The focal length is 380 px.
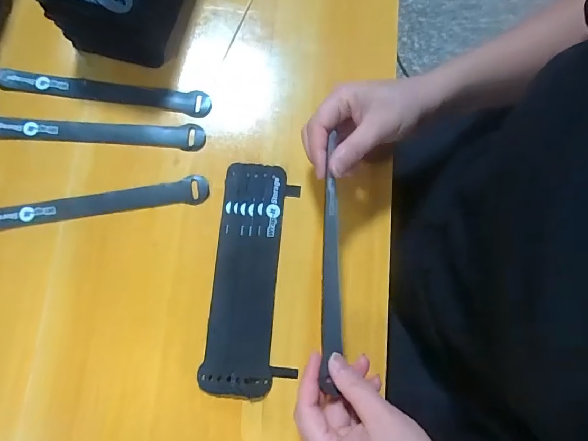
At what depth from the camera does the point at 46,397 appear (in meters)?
0.337

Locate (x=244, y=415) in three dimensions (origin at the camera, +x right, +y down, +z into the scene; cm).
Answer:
(-4.2, 16.5, 32.6)

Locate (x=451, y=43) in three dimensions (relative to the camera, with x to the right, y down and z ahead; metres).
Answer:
(0.451, -0.508, 1.082)

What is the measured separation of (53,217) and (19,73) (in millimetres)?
155

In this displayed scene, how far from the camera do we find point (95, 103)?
38.2 cm

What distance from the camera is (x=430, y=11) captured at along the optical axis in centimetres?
111.1

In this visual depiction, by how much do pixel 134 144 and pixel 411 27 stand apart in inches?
38.06

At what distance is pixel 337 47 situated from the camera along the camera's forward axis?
55.4cm

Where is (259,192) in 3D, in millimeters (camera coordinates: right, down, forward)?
(-32, -26, 358)

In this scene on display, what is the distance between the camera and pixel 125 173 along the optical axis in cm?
36.5

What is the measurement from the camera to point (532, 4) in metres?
1.226

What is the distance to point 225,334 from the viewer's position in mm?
336

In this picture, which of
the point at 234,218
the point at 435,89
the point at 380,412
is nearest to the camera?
the point at 380,412

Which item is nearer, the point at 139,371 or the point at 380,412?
the point at 380,412

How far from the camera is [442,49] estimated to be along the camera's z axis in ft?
3.498

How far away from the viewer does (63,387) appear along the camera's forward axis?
13.35 inches

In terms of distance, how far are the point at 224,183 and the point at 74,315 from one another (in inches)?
7.12

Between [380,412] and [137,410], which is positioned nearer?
[380,412]

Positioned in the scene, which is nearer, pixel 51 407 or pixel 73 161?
pixel 51 407

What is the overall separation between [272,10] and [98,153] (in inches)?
11.19

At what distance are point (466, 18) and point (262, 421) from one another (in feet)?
4.118

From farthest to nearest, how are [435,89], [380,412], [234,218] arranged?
[234,218] → [435,89] → [380,412]

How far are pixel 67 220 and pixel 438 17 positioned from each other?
1.145 meters
